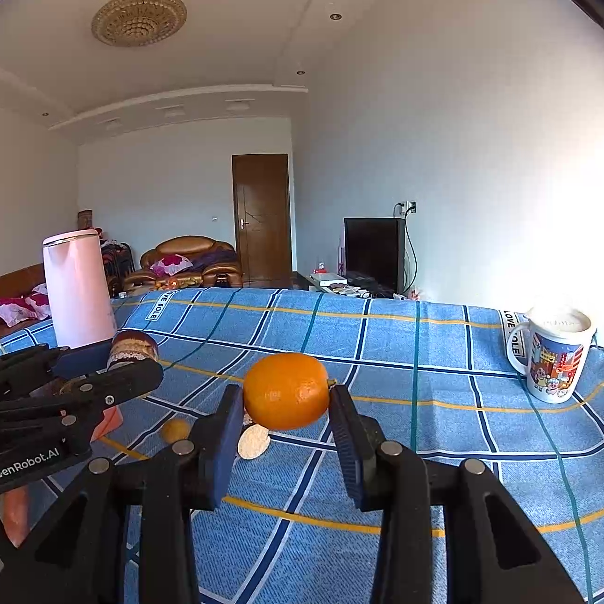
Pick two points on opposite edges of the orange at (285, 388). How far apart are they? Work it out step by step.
Actual size ≈ 3.4 cm
Edge pixels: (283, 352), (288, 430)
Size in the image = sqrt((288 - 283)^2 + (430 - 352)^2) = 78 px
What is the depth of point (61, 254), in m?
0.379
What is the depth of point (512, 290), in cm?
90.1
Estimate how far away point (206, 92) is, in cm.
271.3
